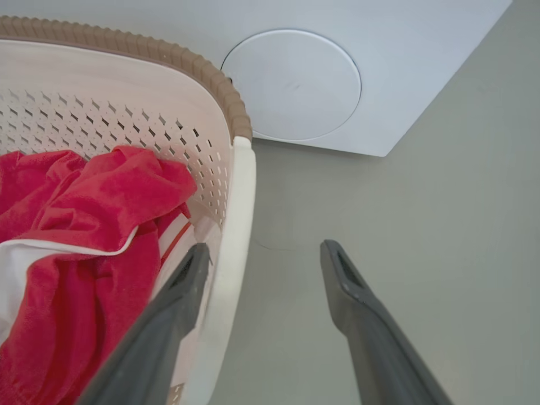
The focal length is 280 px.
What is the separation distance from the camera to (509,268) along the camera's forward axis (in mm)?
250

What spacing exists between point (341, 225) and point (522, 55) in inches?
14.00

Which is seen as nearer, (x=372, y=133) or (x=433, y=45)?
(x=433, y=45)

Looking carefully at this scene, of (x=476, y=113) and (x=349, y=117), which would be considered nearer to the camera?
(x=349, y=117)

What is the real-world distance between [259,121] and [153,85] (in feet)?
0.327

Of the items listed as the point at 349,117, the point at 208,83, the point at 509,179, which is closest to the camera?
the point at 208,83

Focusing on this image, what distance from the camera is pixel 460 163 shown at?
0.287 metres

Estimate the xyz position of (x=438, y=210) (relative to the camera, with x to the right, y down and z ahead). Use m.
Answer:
(0.162, 0.007, 0.267)

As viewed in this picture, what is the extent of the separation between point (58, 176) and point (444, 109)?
385 mm

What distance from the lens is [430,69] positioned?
0.547 feet

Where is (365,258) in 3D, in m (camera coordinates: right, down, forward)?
(0.085, 0.050, 0.247)

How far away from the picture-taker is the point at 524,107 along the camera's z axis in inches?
12.65

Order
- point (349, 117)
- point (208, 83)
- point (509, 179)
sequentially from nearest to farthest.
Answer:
point (208, 83) → point (349, 117) → point (509, 179)

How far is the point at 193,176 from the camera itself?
195 mm

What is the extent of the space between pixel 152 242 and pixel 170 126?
0.073 metres

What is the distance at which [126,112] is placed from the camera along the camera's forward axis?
166mm

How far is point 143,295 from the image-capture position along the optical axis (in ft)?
0.530

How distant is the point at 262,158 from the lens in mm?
273

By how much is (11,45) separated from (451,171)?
0.364 m

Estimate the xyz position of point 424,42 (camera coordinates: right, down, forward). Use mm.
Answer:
(86, -89, 151)

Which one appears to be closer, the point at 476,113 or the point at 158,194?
the point at 158,194

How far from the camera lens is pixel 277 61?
6.83 inches

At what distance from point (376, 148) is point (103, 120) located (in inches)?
8.51
